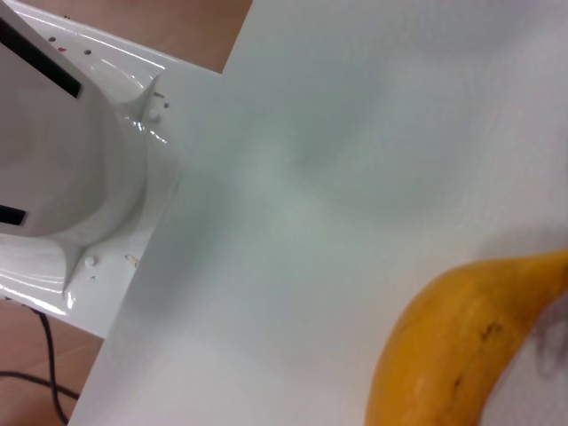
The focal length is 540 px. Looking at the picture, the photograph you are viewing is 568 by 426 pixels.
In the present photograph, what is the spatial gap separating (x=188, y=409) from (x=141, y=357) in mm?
28

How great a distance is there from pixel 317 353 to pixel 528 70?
0.467 ft

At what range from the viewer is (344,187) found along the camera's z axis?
0.719ft

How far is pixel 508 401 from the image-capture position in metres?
0.21

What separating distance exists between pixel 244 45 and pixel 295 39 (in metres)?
0.02

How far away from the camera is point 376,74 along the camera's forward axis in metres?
0.22

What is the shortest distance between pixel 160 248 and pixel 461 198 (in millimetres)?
124

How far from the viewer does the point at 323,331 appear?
0.697 feet

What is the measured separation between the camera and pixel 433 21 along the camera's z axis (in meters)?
0.23

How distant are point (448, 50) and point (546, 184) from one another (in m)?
0.07

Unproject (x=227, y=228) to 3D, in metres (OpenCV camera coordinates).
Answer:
(-0.026, 0.006, 0.220)

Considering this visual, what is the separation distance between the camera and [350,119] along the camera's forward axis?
8.76 inches

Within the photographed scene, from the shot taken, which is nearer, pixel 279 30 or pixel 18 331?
pixel 279 30

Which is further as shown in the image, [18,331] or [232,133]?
[18,331]

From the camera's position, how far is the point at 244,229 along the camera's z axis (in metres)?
0.22

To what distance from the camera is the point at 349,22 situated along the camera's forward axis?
0.749 feet

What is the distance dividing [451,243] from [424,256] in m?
0.01

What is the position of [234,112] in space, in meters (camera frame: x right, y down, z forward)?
(-0.023, -0.043, 0.227)

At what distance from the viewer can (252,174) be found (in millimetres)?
222

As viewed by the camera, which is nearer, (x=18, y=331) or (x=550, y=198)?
(x=550, y=198)

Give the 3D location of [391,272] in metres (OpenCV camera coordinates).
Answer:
(0.040, 0.023, 0.214)
